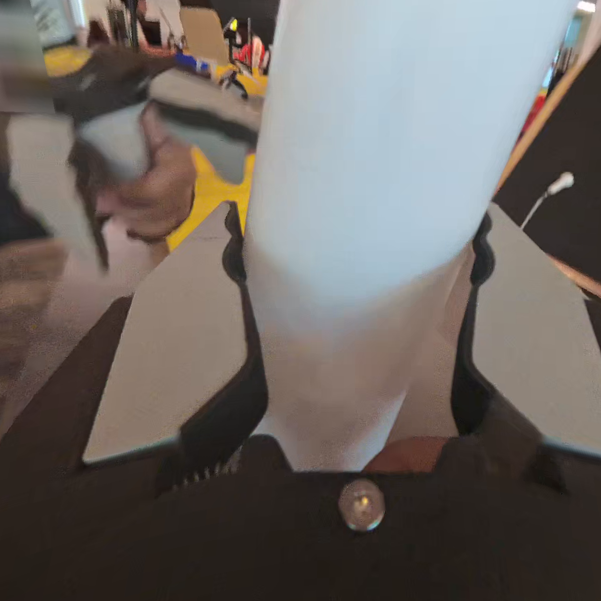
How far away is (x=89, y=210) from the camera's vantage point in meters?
0.167

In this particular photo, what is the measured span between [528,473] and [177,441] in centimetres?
5.7

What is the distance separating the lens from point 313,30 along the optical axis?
7.4cm

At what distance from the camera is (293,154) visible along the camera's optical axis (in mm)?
90

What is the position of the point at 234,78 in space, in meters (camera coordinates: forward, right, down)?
(1.475, -0.263, -0.895)

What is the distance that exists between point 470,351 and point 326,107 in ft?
0.194

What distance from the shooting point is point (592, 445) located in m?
0.059

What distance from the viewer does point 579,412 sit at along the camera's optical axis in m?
0.063

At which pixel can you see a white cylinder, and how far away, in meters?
(413, 74), 0.069 meters

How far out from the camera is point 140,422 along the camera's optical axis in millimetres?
72

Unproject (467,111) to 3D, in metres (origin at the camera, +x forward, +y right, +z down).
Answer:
(0.072, 0.035, -0.040)

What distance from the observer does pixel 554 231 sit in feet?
0.978

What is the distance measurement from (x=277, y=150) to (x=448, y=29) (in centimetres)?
4.7

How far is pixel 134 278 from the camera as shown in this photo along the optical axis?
428 mm

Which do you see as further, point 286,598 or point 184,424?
point 184,424

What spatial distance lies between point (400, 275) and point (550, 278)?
0.120 ft
